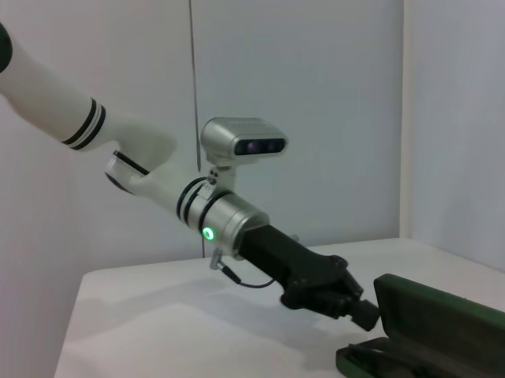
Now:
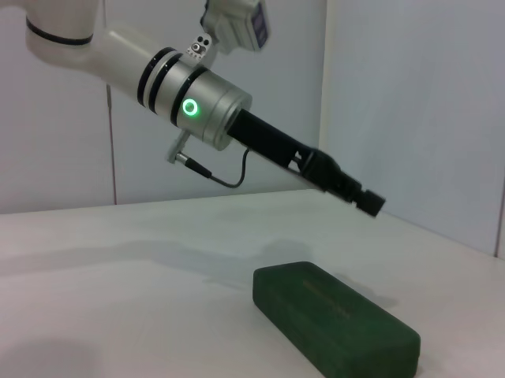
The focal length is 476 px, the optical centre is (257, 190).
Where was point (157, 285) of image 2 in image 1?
[252, 339]
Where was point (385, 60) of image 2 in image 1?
[468, 107]
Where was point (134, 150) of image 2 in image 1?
hidden
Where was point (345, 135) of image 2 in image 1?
[428, 183]
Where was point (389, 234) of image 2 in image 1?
[484, 286]
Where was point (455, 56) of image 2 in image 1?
out of view
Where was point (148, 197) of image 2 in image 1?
hidden
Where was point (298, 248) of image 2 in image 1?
hidden
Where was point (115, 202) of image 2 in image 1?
[203, 255]
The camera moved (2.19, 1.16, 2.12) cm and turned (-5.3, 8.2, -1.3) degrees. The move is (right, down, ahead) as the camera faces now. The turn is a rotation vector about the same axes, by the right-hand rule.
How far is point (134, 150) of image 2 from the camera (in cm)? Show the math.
Match in image 1: hidden, so can't triangulate
Estimated depth ≈ 81.8 cm
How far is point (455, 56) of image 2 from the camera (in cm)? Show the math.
Match in image 1: out of view, so can't triangulate
Estimated depth ≈ 67.3 cm
